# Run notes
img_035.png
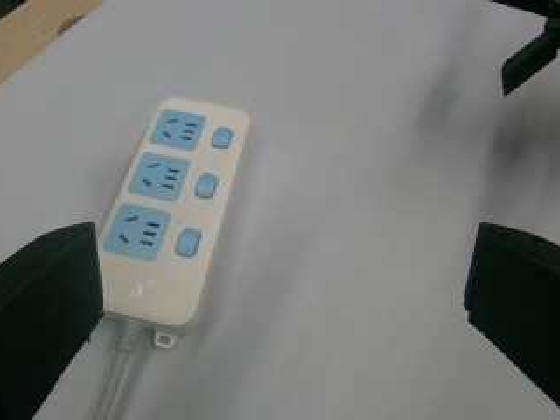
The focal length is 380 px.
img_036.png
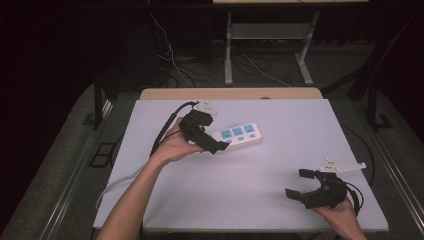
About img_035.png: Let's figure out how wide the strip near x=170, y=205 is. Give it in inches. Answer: 2.8 in
